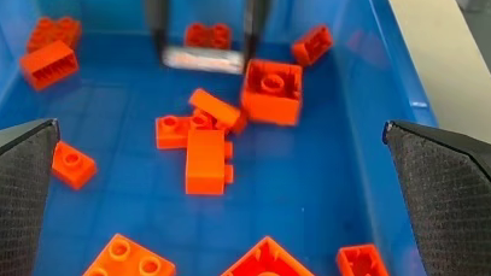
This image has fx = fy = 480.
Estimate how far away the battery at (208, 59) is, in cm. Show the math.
Real size ≈ 4.7 cm
Edges: (163, 56), (242, 62)
Size in pixels = √((242 - 163)² + (62 - 56)²) = 79 px
Depth = focal length × real size / size in pixels = 480 × 4.7 / 79 = 28.6 cm
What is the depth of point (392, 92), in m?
0.207
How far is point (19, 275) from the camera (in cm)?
7.8
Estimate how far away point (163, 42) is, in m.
0.281
